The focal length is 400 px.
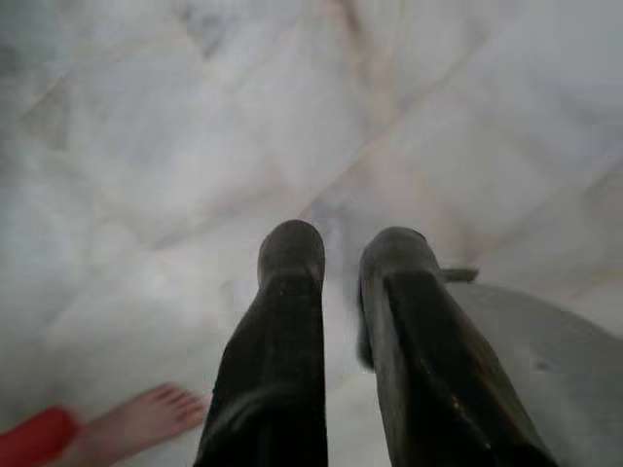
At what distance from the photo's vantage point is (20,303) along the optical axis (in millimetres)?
799

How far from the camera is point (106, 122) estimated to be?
2.238 ft

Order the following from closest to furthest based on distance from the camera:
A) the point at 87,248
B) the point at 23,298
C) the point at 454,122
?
the point at 454,122, the point at 87,248, the point at 23,298

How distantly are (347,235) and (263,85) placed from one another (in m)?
0.28

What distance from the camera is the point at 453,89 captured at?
0.64 m

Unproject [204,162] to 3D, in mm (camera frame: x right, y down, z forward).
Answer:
(-182, -116, 668)

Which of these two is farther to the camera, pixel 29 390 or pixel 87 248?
pixel 29 390

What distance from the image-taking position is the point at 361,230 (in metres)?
0.66

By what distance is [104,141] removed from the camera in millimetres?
685

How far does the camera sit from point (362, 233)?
25.78 inches

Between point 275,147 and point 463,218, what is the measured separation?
32.9cm

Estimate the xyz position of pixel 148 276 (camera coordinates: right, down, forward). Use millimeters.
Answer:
(-287, 78, 693)

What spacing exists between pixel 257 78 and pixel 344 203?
25.3cm

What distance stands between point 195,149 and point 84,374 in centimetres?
52.1

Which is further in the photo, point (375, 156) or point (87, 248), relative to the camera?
point (87, 248)

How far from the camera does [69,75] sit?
69.3cm

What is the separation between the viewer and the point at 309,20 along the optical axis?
0.65m

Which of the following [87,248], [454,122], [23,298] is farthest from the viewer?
[23,298]

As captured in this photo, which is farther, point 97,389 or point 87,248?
point 97,389

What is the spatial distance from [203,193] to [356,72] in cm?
32.2

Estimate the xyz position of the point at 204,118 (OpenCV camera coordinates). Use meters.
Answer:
(-0.181, -0.191, 0.665)

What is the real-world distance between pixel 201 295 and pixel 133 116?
32.6cm

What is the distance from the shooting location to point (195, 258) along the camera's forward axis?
2.225ft
